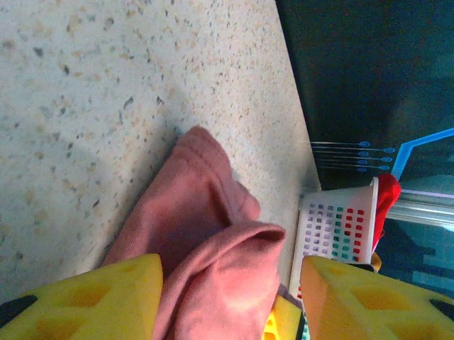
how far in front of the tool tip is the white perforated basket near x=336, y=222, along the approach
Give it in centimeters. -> 25.0
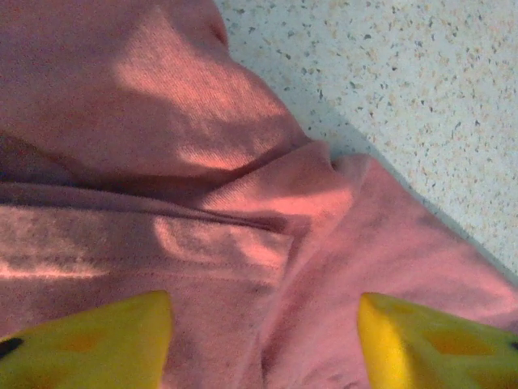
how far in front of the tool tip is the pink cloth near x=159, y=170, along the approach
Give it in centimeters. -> 3.3
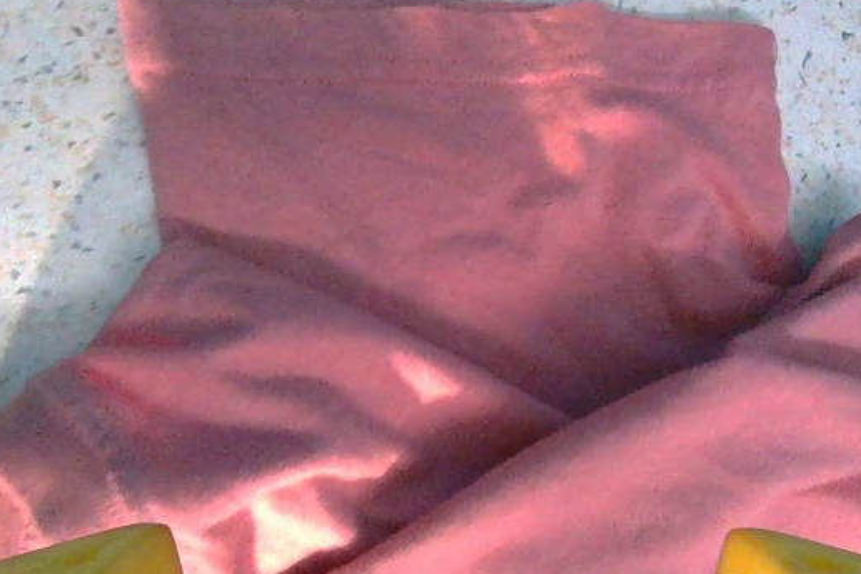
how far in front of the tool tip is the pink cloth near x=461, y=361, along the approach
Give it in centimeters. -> 9.1
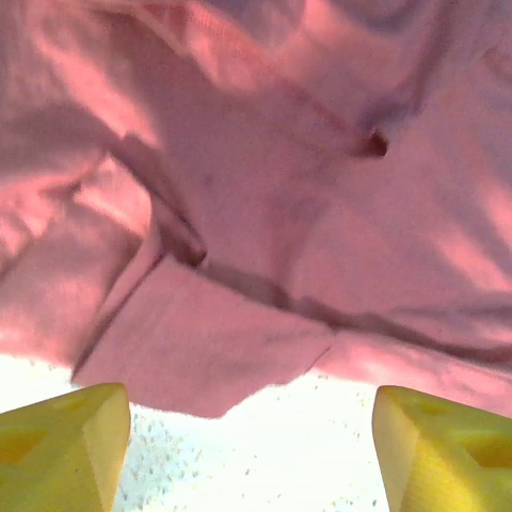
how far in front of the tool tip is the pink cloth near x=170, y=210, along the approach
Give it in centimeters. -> 12.7
